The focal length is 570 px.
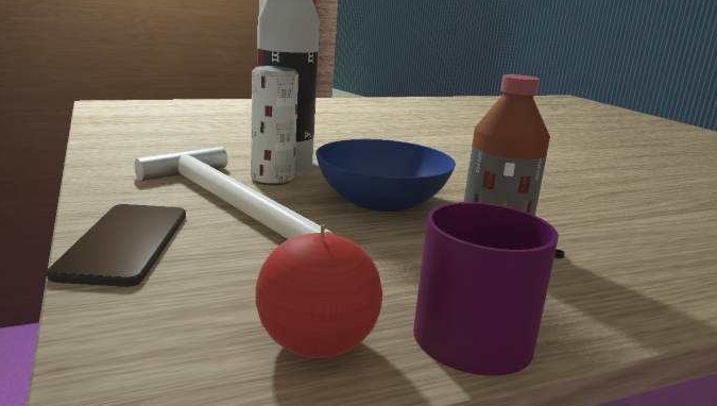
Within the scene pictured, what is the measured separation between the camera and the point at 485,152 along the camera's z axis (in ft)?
1.649

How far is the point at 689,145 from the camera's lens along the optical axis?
1.044 metres

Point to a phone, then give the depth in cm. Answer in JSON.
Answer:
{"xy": [119, 247], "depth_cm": 46.9}

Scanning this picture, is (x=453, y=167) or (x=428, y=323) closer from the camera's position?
(x=428, y=323)

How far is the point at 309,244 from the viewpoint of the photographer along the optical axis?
34.7 cm

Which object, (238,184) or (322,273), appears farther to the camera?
(238,184)

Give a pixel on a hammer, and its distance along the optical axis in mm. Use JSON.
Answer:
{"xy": [225, 188], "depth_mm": 590}

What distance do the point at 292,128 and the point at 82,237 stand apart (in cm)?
26.6

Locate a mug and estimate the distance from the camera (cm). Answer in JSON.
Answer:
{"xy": [483, 286], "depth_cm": 34.2}

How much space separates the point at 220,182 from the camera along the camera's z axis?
0.600 metres

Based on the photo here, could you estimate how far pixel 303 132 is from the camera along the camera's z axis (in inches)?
28.07

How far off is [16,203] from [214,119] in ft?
2.723

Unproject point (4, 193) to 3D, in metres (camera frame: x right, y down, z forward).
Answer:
(-0.926, -0.023, 1.440)

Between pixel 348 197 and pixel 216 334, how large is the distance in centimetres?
25.5

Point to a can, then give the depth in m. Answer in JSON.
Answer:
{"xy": [273, 124], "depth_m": 0.640}

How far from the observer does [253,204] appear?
553mm

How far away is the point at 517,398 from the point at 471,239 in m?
0.112

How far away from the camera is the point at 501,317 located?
1.143ft

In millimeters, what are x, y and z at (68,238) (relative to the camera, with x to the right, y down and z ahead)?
(-259, 32, 495)

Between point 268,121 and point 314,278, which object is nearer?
point 314,278

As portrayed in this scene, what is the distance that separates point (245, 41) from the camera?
1560mm
